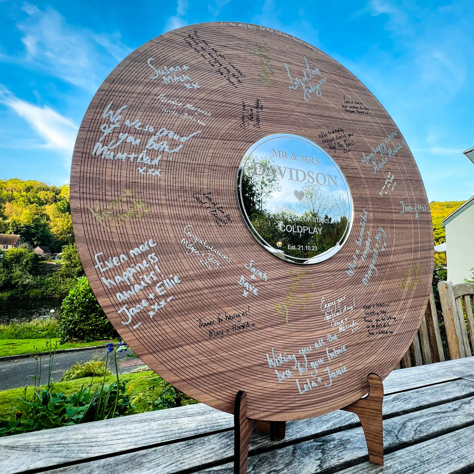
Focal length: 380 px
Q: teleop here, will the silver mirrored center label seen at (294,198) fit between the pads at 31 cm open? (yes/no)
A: Yes.
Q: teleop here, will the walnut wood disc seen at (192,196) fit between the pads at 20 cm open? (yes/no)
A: No.
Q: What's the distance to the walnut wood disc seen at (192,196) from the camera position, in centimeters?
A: Approximately 34.4 cm.
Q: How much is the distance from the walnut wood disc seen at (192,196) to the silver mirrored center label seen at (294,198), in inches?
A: Approximately 4.6 in.
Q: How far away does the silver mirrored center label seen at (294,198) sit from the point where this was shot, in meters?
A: Approximately 0.403 m.
